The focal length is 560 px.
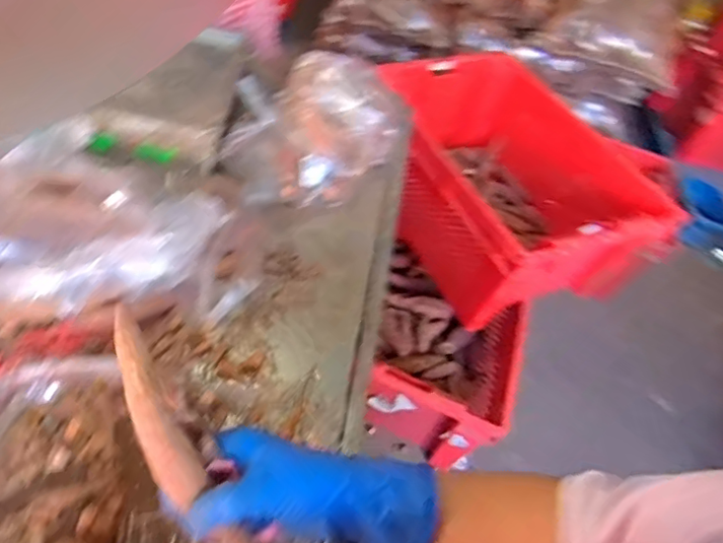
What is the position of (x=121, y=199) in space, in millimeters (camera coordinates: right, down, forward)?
(-218, -65, 480)

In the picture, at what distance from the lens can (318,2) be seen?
198.0cm

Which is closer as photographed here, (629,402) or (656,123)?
(629,402)

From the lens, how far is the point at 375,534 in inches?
15.49

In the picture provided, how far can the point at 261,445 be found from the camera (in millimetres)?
394

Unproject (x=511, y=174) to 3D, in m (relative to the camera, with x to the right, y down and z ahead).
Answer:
(0.404, -0.280, 1.631)

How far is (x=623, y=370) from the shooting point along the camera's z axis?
1.98m

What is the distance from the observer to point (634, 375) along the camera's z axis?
1.98m

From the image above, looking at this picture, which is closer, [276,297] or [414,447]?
[276,297]

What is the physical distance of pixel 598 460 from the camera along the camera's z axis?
194.4cm

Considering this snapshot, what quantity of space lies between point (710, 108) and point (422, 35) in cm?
101.7

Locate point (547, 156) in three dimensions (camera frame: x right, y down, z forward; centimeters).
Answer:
(47.4, -31.0, 154.9)

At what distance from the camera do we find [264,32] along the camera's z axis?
3.570ft

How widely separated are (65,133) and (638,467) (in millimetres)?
1932

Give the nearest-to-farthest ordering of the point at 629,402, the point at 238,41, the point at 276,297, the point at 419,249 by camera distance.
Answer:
the point at 276,297 → the point at 238,41 → the point at 419,249 → the point at 629,402

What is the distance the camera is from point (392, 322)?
155.6 cm

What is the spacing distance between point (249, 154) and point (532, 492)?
0.57 metres

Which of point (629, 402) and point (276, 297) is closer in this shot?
point (276, 297)

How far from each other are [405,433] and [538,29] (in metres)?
1.35

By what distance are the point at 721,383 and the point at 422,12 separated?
151.8 cm

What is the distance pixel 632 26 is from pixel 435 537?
6.800 feet

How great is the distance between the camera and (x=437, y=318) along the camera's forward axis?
60.47 inches

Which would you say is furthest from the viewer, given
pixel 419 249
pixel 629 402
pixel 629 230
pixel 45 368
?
pixel 629 402
